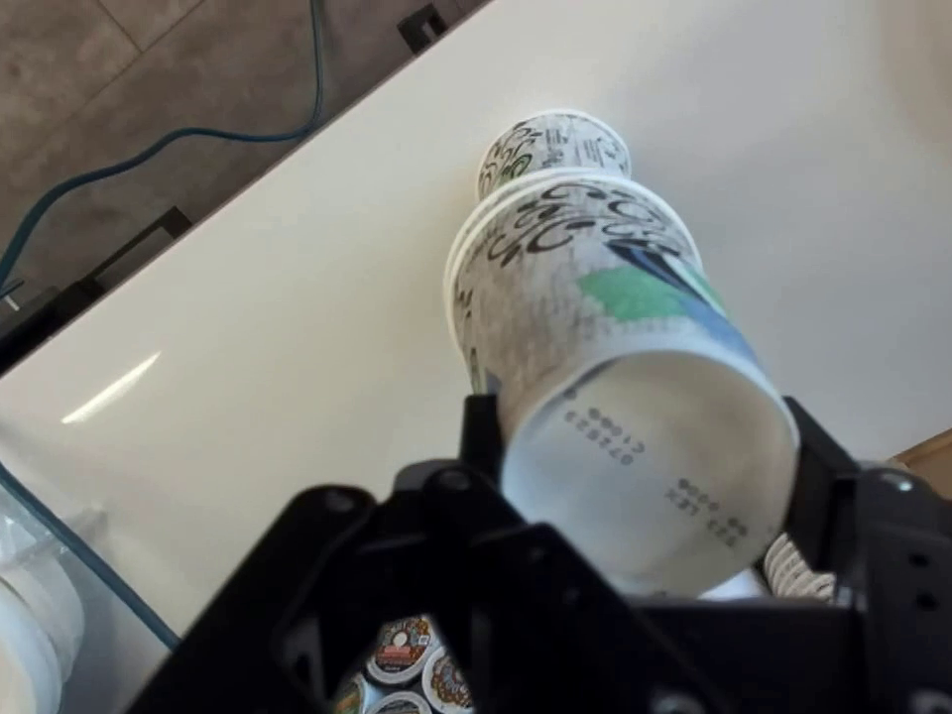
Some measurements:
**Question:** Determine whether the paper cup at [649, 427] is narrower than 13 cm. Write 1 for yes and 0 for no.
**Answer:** 1

